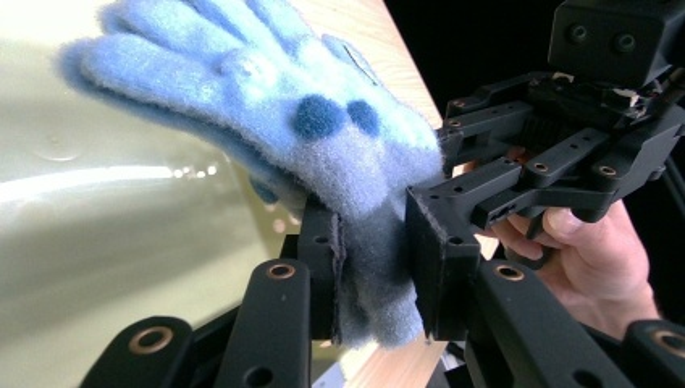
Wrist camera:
Q1. Judging from the image, how far is the glove at (323, 122) from pixel (121, 125)?
A1. 16.4 centimetres

Q2. how far is it pixel (235, 89) to pixel (642, 345)
A2. 8.8 centimetres

Q3. Pixel (563, 288) is less than 12 centimetres from camera, true?
A3. no

Q4. depth from camera for the glove at (323, 122)
A4. 8.7 centimetres

Q5. Can you tell how far pixel (642, 345) is from the camera?
A5. 5.1 centimetres

Q6. What distance is pixel (500, 99) from the camera at?
A6. 17.8 centimetres

Q7. Quick one: depth of pixel (121, 125)?
A7. 19.6 centimetres

Q8. Tell me which of pixel (235, 89) and pixel (406, 97) sits nearer to the lens.
A8. pixel (235, 89)

